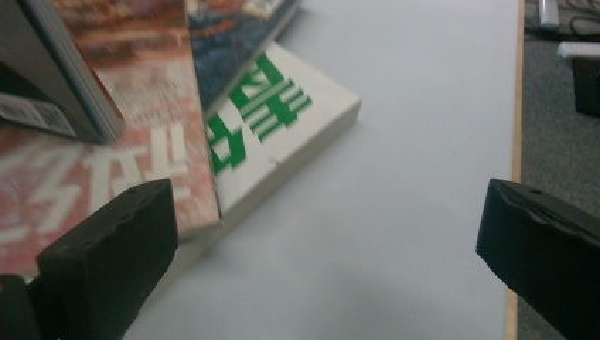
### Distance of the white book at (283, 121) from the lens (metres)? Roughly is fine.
0.16 m

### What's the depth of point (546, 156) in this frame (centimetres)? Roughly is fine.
97 cm

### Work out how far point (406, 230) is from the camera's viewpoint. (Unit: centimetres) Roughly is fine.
15 cm

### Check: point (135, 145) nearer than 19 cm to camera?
Yep

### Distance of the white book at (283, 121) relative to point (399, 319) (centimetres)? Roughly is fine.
11 cm

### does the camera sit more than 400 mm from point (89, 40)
Nope

